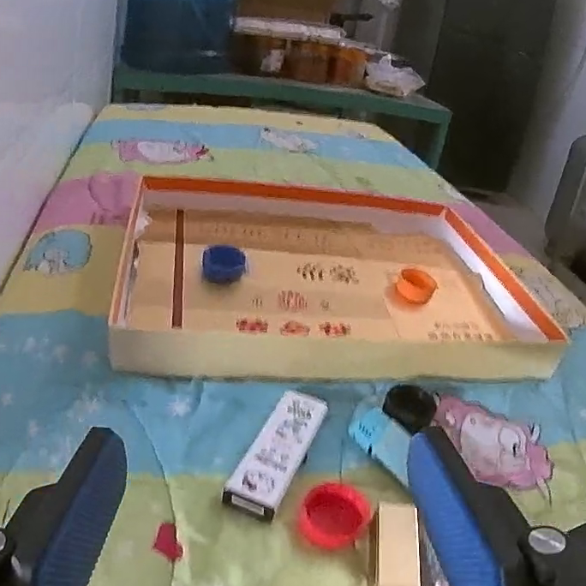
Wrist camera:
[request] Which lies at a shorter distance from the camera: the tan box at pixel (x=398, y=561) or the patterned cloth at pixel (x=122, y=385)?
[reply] the tan box
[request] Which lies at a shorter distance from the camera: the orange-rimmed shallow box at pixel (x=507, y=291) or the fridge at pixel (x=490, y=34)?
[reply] the orange-rimmed shallow box
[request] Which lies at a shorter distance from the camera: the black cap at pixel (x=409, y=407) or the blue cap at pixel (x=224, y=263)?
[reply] the black cap
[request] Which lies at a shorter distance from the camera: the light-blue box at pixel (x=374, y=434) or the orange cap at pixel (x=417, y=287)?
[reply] the light-blue box
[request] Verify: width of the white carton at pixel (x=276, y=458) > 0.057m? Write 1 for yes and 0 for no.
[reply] 0
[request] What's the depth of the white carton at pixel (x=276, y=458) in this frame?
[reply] about 23.8cm
